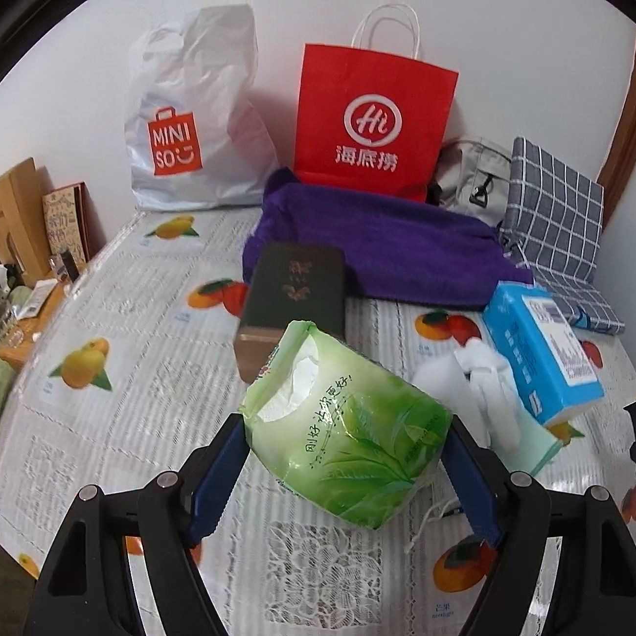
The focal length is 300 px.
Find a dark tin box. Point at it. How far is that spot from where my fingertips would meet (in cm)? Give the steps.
Where the fingertips would meet: pixel (342, 418), depth ≈ 13.1 cm
Dark tin box: pixel (294, 298), depth ≈ 22.5 cm
Ahead = object depth - fingertip depth = 22.5 - 13.1 = 9.4 cm
Right of the fingertips ≈ -3.7 cm
Down from the fingertips ≈ -6.6 cm
Distance = √(ahead² + right² + down²) = √(9.4² + (-3.7)² + (-6.6)²) = 12.1 cm
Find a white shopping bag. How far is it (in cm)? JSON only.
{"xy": [192, 131], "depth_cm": 28.3}
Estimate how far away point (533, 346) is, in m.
0.252
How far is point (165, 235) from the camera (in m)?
0.355
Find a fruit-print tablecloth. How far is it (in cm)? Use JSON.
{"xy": [118, 352], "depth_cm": 23.5}
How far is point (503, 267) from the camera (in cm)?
36.2
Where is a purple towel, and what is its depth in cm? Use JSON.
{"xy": [387, 249], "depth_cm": 39.3}
